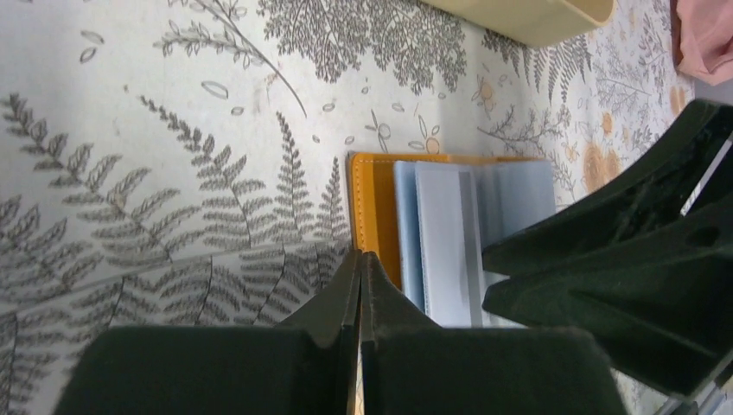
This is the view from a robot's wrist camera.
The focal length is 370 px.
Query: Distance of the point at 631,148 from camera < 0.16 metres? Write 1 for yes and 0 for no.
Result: 0
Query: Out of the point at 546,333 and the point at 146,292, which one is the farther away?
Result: the point at 146,292
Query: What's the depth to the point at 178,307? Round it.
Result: It's roughly 0.11 metres from the lens.
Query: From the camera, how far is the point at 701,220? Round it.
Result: 0.13 metres, roughly.
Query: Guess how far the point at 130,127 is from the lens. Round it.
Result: It's about 0.11 metres away.
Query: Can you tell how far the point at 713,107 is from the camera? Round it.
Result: It's roughly 0.15 metres from the lens.
